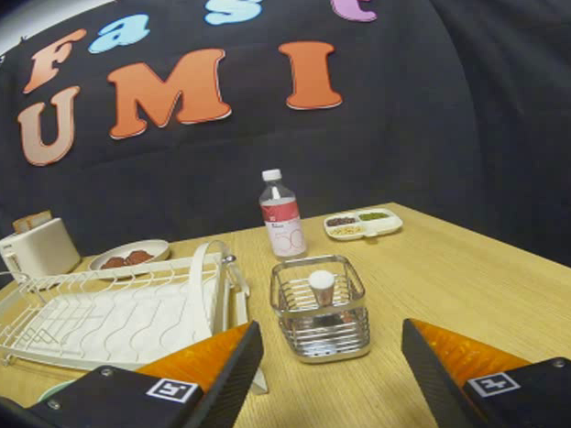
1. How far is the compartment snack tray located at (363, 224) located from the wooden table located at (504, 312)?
about 37.2 centimeters
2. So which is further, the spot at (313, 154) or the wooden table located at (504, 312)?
the spot at (313, 154)
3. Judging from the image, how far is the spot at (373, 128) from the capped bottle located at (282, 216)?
about 45.1 centimeters
